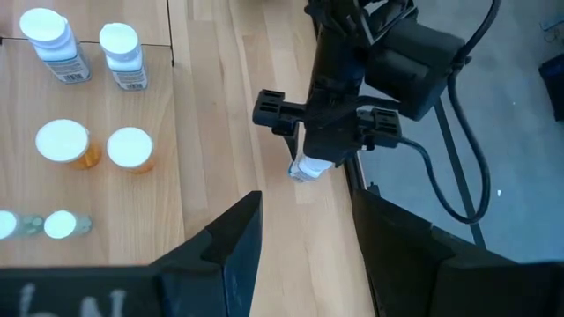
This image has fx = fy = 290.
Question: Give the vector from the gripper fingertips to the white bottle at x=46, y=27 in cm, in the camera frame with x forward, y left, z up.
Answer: (18.4, 25.4, 15.4)

